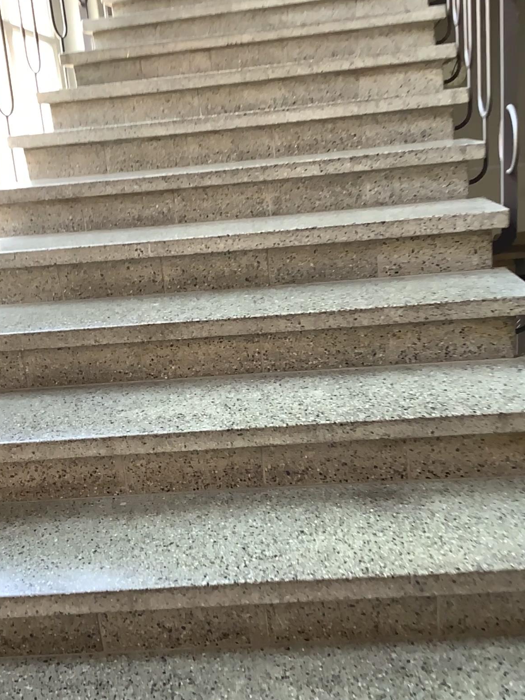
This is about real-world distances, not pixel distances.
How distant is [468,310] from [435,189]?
693mm

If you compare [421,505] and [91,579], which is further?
[421,505]

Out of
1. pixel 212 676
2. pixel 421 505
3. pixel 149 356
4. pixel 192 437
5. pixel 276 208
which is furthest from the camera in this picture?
pixel 276 208

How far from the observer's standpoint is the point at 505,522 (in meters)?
1.34

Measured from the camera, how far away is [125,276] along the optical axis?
6.75 ft

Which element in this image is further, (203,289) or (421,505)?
(203,289)

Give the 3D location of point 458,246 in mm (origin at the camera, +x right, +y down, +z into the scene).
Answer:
(538, -285, 1975)

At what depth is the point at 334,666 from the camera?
49.2 inches

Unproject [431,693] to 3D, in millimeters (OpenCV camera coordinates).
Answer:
(273, 555, 1175)

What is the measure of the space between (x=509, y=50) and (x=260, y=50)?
1.34 metres

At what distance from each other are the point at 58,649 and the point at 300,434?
619 millimetres

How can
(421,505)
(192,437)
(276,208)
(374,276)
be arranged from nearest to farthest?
(421,505) → (192,437) → (374,276) → (276,208)

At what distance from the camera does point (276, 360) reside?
178cm

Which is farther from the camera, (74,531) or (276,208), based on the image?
(276,208)

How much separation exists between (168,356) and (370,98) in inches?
52.6

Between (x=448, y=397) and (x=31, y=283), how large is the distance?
4.13 feet

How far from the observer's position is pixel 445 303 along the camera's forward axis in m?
1.71

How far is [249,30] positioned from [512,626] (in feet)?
8.59

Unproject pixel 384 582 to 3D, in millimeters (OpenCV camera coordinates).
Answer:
(214, 409, 1275)

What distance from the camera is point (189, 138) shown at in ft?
8.40

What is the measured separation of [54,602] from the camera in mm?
1292

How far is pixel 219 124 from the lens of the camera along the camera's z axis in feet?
8.20

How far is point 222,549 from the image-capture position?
135 centimetres
